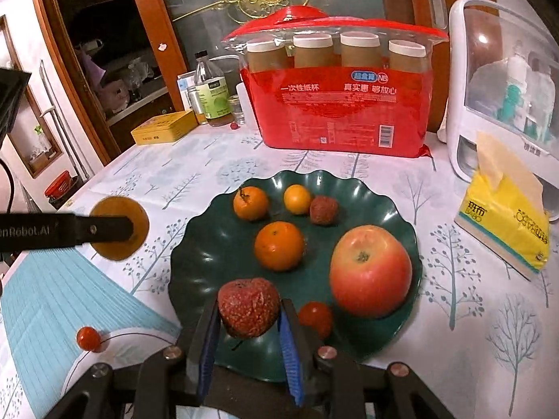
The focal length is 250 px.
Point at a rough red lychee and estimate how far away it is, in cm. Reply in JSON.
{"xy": [248, 307], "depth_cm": 10.6}
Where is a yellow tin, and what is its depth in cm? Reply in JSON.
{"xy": [165, 128], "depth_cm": 53.3}
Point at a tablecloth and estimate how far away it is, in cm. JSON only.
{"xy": [53, 306], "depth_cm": 27.2}
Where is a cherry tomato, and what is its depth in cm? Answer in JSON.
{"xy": [315, 319], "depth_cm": 16.2}
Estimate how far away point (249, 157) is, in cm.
40.6
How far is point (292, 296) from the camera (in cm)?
20.9
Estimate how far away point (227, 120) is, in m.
0.543
